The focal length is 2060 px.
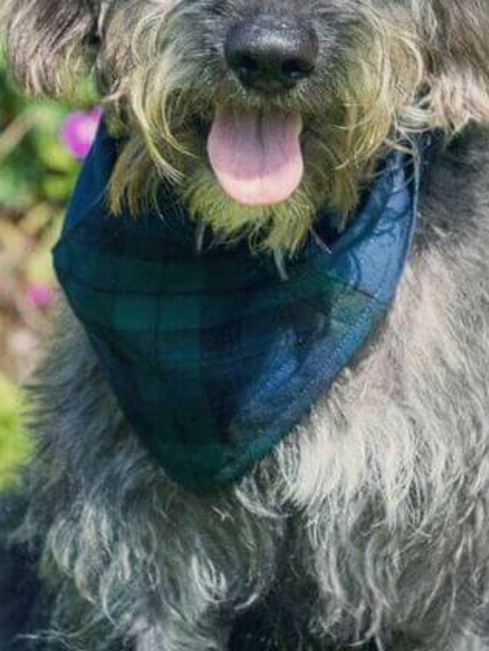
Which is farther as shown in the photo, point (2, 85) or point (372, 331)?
point (2, 85)

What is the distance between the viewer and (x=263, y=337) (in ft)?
10.3

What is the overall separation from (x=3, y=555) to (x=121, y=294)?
77 cm

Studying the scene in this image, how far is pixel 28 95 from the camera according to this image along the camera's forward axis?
10.6 ft

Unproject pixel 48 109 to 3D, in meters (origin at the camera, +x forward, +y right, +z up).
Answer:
(5.99, -0.57, 0.63)

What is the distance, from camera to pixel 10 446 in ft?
17.4

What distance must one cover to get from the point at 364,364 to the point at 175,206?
377 mm

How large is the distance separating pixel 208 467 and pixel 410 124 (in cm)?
60

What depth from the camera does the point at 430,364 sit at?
3152mm

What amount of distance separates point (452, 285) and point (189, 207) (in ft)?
1.41

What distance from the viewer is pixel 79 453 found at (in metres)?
3.31

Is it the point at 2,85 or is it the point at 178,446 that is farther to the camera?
the point at 2,85

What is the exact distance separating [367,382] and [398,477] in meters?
0.15

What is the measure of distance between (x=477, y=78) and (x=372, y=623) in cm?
88

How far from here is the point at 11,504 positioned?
374cm

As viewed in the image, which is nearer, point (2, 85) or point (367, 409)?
point (367, 409)

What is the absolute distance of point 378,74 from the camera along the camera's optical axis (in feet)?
9.56

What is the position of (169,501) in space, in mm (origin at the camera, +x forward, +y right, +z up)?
(3258, -118, -278)

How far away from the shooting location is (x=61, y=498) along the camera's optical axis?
132 inches

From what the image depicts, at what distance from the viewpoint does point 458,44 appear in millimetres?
3060

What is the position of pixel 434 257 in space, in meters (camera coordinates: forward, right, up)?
(3.18, 0.29, 0.11)
